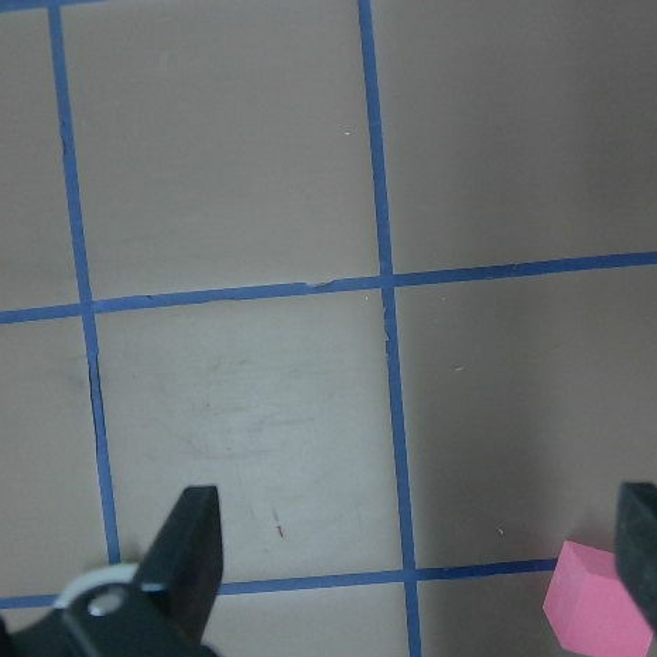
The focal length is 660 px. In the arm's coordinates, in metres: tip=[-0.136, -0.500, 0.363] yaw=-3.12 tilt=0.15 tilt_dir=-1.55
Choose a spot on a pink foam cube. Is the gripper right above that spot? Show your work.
Pink foam cube: pixel (592, 613)
Going straight down, the gripper lands at: (396, 360)
Gap right in the image ≈ 0.137 m
Gap up in the image ≈ -0.180 m
Image right, in the arm's axes = (cos(yaw), sin(yaw)) = (cos(-3.12), sin(-3.12)) = (-1.000, -0.022)
Image up, in the arm's axes = (-sin(yaw), cos(yaw)) = (0.022, -1.000)
Move = gap right · image right + gap up · image up = 0.137 · (-1.000, -0.022) + (-0.180) · (0.022, -1.000) = (-0.141, 0.177) m
New position = tip + move = (-0.136, -0.500) + (-0.141, 0.177) = (-0.277, -0.323) m
Length of the move = √((-0.141)² + 0.177²) = 0.226 m
Lined up (within 0.02 m)? 0.226 ≥ 0.02, so no
